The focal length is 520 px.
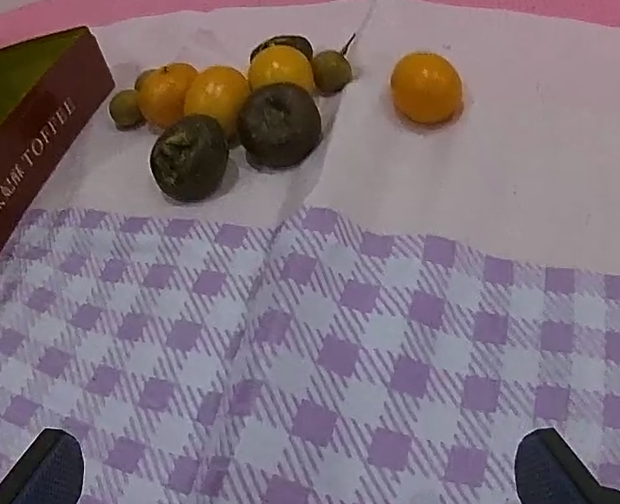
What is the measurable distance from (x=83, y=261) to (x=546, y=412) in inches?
8.20

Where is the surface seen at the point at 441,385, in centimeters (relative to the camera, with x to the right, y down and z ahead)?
(4.4, 4.4, 16.6)

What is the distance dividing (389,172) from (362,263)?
0.184 ft

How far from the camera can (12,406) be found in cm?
18.2

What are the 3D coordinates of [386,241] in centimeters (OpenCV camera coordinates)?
(3.1, -0.4, 20.7)

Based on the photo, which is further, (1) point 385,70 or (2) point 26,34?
(2) point 26,34

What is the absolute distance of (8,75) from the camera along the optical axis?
36.2cm

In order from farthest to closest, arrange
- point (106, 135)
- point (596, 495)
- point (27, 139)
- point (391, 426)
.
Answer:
1. point (106, 135)
2. point (27, 139)
3. point (391, 426)
4. point (596, 495)

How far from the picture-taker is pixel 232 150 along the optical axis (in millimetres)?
269

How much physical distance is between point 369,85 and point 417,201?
94 mm

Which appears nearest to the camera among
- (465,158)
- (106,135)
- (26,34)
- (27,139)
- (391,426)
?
(391,426)

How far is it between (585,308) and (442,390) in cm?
6.5

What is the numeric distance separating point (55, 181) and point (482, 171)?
0.781 ft

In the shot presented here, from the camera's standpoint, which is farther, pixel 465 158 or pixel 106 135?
pixel 106 135

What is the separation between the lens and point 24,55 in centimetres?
34.6

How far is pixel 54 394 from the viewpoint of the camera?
18.5cm

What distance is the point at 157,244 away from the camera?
22.9 cm

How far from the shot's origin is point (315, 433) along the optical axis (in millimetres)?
156

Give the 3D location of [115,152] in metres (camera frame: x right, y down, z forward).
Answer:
(-0.115, -0.060, 0.289)

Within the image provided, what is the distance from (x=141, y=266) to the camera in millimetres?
224

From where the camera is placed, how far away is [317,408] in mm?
161

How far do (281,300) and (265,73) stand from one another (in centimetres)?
14.0

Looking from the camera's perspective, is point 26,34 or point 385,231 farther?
point 26,34
